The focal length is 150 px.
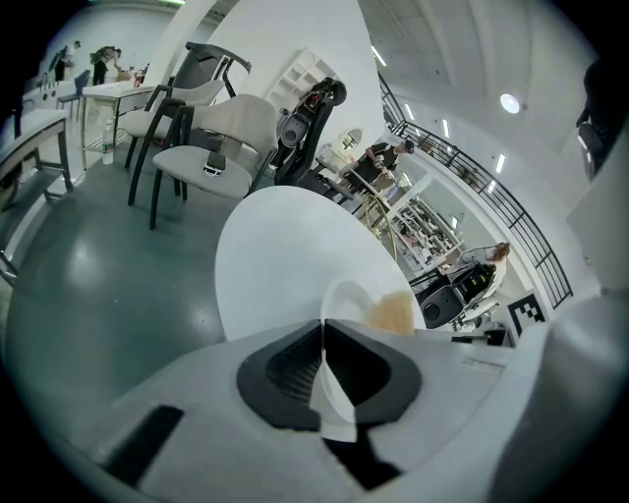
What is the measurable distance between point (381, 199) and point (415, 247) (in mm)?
3761

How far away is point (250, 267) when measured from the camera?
147 millimetres

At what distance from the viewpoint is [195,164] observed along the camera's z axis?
0.463 meters

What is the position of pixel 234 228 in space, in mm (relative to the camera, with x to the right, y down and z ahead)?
(-97, -22, 156)

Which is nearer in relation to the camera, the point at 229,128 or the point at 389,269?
the point at 389,269

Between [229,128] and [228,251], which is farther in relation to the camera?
[229,128]

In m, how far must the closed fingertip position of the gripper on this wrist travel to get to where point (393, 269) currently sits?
0.399

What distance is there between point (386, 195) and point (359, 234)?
1.193m

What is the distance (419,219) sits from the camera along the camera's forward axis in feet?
13.630

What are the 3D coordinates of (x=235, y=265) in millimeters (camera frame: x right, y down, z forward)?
(-83, 18, 135)

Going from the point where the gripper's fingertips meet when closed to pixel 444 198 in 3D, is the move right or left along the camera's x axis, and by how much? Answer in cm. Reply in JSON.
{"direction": "right", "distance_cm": 388.7}

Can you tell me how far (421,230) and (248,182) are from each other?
4958 mm

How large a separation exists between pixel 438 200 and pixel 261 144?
5230 mm

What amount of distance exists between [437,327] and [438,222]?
154.86 inches

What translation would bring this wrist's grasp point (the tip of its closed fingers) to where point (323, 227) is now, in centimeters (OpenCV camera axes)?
(0.3, -9.7, 21.1)

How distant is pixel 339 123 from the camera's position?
2638mm

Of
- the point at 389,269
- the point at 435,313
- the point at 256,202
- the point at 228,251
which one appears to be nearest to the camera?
the point at 228,251

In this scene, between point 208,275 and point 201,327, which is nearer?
point 201,327

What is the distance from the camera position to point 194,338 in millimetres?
472

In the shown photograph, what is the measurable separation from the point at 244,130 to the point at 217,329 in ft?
3.450

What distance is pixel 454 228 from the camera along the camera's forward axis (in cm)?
348.2

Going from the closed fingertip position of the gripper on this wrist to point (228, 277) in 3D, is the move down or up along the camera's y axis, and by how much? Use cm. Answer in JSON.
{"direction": "up", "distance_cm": 2.6}

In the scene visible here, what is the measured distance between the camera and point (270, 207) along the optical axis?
0.742ft

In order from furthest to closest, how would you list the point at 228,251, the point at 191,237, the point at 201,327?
the point at 191,237 → the point at 201,327 → the point at 228,251

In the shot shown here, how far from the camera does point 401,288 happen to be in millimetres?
400

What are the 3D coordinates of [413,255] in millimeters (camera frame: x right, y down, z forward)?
(2979, 267, 4229)

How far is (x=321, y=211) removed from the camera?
34.7cm
